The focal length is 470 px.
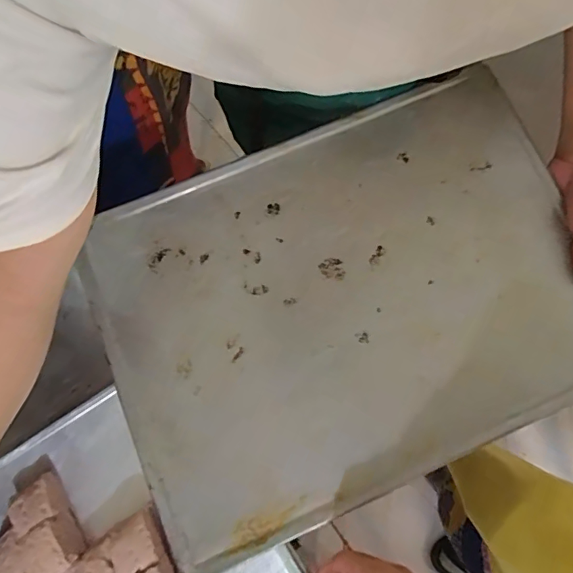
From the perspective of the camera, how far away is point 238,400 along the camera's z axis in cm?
43.3

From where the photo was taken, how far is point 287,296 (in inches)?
17.64

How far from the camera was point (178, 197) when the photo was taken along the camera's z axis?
0.463 metres

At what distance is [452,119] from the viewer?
45.4 centimetres

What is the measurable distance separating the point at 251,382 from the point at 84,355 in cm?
15.2

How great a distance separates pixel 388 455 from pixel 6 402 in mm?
294

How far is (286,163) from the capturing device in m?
0.460

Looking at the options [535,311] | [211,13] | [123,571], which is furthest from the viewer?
[535,311]

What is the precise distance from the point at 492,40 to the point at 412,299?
0.245 meters

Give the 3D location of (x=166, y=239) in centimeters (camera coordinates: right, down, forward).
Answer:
(-11.3, -4.7, 45.6)

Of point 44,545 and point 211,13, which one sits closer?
point 211,13

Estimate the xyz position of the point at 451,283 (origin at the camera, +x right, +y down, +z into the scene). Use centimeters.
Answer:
(15.7, -0.5, 44.1)

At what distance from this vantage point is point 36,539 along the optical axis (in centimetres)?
39.8

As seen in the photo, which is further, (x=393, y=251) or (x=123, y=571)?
(x=393, y=251)

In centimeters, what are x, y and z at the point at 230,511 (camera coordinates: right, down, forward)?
(-4.5, 18.4, 41.7)

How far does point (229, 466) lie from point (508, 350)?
0.875ft

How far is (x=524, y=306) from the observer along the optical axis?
0.433m

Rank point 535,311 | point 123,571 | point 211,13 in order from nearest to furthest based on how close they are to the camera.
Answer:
point 211,13
point 123,571
point 535,311

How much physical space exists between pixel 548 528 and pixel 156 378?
36.5 cm

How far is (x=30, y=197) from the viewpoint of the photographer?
236mm

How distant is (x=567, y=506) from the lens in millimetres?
428

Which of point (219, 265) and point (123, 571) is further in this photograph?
point (219, 265)

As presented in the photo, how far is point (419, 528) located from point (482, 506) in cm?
74.0
